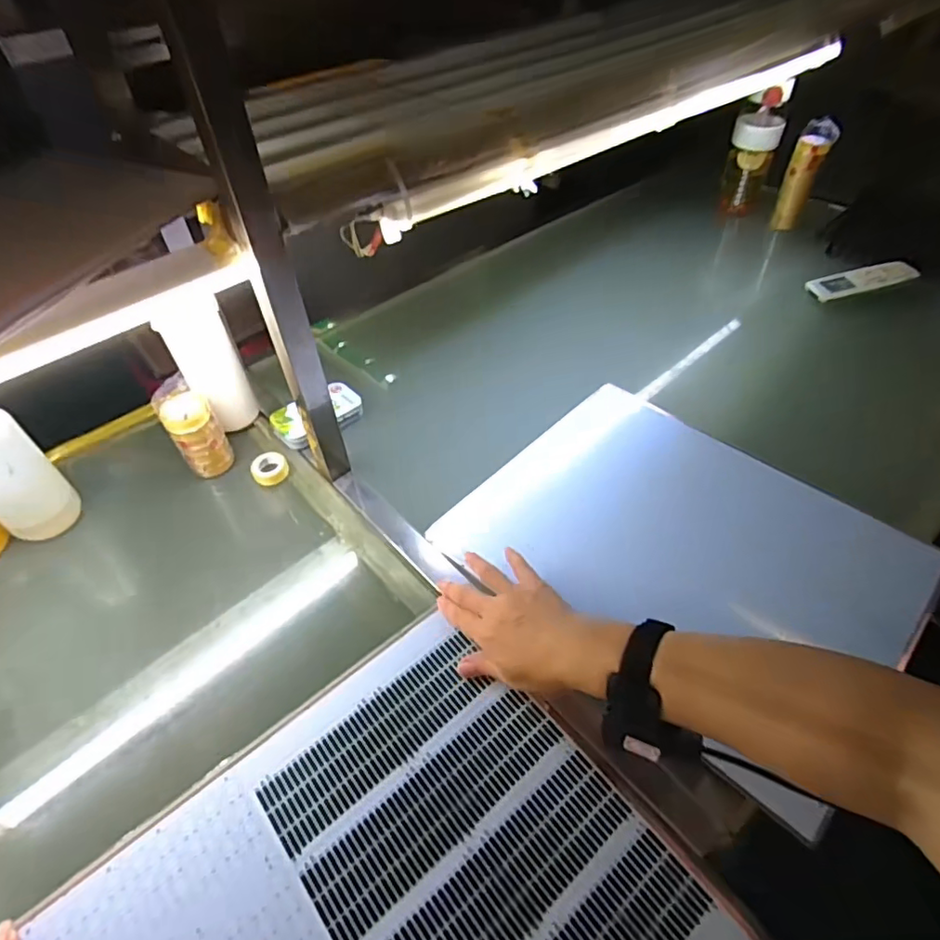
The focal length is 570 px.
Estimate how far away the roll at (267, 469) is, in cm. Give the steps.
Endpoints: (250, 469), (289, 469)
Physical span ~ 4.7 cm
Apparent span = 289 - 250 = 39 px
Distance from the camera = focal length * physical span / apparent span = 570 * 4.7 / 39 = 68.7 cm
